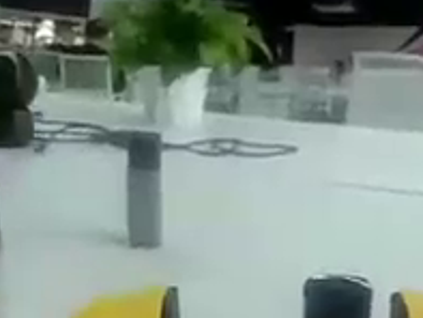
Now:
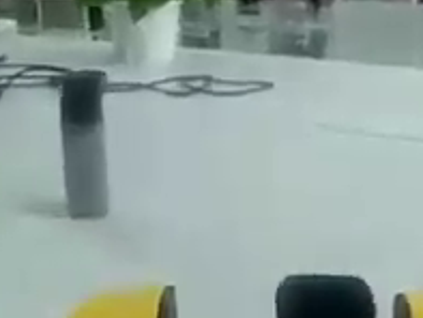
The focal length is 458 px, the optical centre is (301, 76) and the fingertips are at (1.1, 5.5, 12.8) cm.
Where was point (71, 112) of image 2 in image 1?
[134, 160]
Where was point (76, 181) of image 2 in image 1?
[137, 217]
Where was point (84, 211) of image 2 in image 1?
[144, 242]
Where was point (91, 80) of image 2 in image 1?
[154, 136]
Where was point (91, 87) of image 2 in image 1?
[154, 141]
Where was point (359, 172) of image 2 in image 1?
[374, 220]
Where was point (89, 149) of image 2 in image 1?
[148, 190]
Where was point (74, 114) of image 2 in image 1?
[135, 162]
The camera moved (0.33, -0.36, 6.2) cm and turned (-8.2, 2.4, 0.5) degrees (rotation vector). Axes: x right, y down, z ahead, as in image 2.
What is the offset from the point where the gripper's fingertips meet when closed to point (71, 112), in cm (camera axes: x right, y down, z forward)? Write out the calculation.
Same point in image 1: (134, 160)
Lens distortion: too large to triangulate
Depth by eye ≈ 22.8 cm
Right of the camera ≈ -12.6 cm
Down from the camera ≈ 2.0 cm
From the fingertips = (right, down, depth) − fingertips = (-12.6, 2.0, 22.8) − (1.1, 5.5, 12.8) = (-13.7, -3.5, 10.0) cm
Is that point where the fingertips would close? no
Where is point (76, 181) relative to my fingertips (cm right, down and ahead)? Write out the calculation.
Same point in image 1: (137, 217)
Lens distortion: too large to triangulate
Depth by eye ≈ 23.0 cm
Right of the camera ≈ -12.7 cm
Down from the camera ≈ 5.9 cm
From the fingertips = (right, down, depth) − fingertips = (-12.7, 5.9, 23.0) − (1.1, 5.5, 12.8) = (-13.8, 0.4, 10.2) cm
Is that point where the fingertips would close? no
